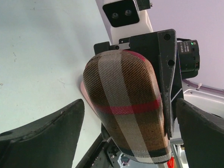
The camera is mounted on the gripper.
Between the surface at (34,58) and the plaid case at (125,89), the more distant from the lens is the surface at (34,58).
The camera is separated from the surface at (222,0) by 0.58 m.
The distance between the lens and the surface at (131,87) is 0.12 m.
